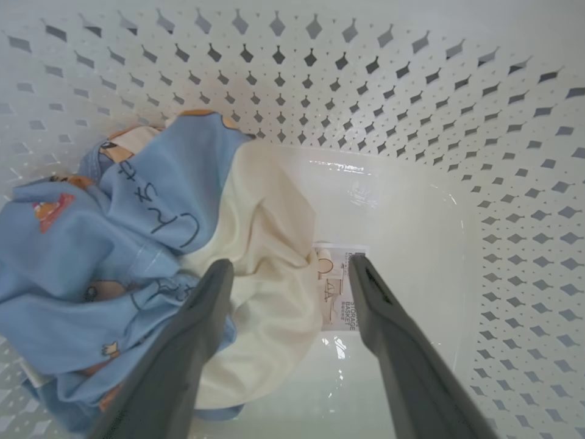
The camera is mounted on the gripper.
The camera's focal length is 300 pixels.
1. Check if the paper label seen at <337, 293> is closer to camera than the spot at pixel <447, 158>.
No.
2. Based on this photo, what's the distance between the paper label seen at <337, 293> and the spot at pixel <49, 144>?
Around 19.4 centimetres.
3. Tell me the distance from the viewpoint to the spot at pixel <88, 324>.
Around 13.1 centimetres.
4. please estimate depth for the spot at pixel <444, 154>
Around 15.9 centimetres.
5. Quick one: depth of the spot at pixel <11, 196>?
Around 14.9 centimetres.
